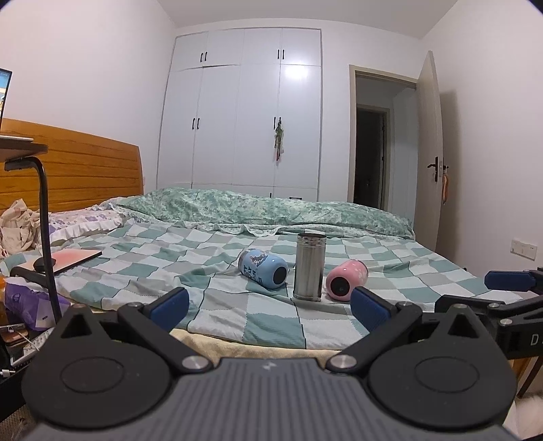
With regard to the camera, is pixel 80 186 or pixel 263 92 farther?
pixel 263 92

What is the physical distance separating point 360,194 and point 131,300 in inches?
154.44

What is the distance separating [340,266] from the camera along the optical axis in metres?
0.540

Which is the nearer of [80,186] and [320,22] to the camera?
[80,186]

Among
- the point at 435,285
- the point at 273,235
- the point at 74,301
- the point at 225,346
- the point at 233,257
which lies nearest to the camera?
the point at 225,346

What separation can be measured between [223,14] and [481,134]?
2792mm

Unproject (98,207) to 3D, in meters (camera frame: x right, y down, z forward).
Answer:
(-0.986, -0.112, 1.185)

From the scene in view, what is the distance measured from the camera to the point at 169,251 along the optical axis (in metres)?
0.825

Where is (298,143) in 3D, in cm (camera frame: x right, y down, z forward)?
(24.3, -79.8, 231.3)

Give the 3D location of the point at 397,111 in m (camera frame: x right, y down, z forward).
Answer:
(1.803, -1.681, 3.083)

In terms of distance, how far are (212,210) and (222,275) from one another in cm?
79.8

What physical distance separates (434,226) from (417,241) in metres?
0.455

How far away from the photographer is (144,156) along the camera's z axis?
7.178 feet

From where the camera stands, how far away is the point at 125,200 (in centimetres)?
131.7

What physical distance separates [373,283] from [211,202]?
105.6 centimetres

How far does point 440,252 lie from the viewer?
2072 mm

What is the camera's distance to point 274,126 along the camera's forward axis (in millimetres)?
2306

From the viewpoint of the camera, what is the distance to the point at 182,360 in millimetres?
60

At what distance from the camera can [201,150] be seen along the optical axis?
2.399 metres

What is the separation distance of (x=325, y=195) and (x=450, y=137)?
1.399 meters

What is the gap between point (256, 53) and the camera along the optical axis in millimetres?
2199

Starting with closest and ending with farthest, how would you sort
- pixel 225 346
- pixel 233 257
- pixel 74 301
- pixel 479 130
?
pixel 225 346 < pixel 74 301 < pixel 233 257 < pixel 479 130

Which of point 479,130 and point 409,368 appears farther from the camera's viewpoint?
point 479,130
